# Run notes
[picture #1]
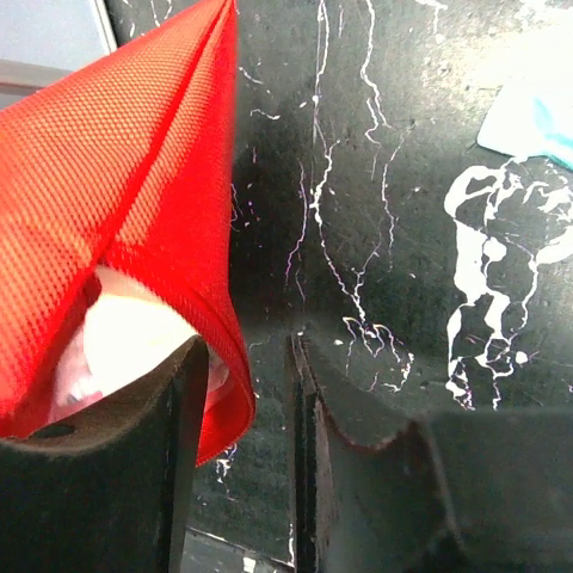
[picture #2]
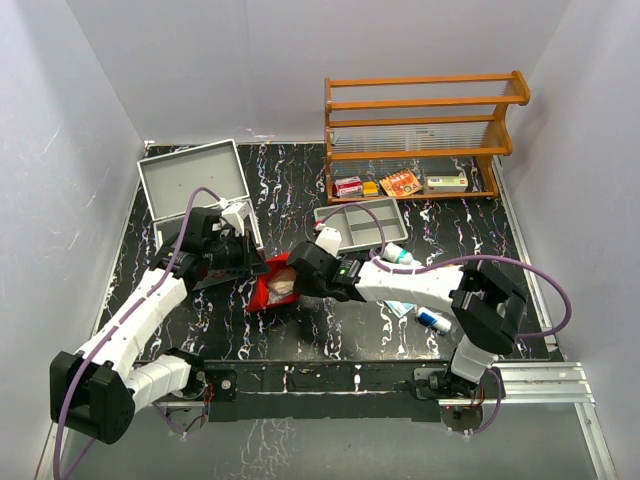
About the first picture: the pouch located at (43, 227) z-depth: 9 cm
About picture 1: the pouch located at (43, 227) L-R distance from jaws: 4 cm left
